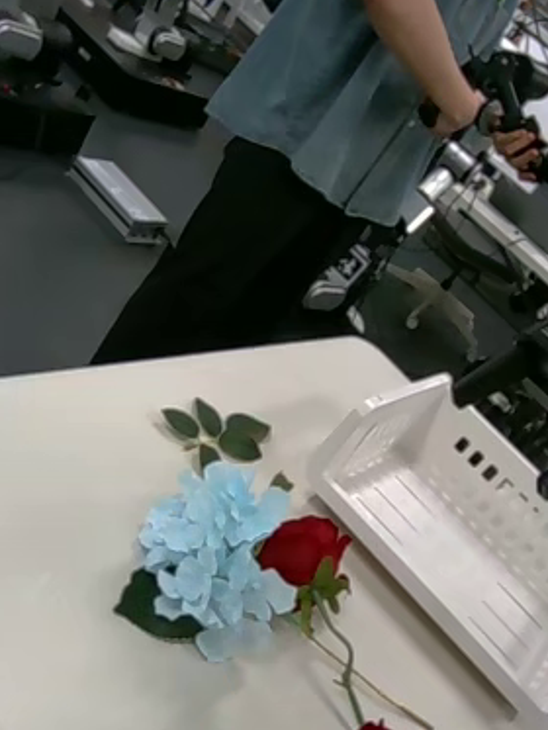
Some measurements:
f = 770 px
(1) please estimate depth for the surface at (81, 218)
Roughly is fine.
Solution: 2.7 m.
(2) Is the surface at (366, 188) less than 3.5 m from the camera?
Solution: Yes.
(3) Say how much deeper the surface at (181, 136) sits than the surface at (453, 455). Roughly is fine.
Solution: 3.0 m.
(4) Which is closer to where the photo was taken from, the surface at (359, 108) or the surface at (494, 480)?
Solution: The surface at (494, 480).
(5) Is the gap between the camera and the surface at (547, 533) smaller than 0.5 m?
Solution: No.
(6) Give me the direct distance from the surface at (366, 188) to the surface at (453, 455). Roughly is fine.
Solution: 0.7 m.
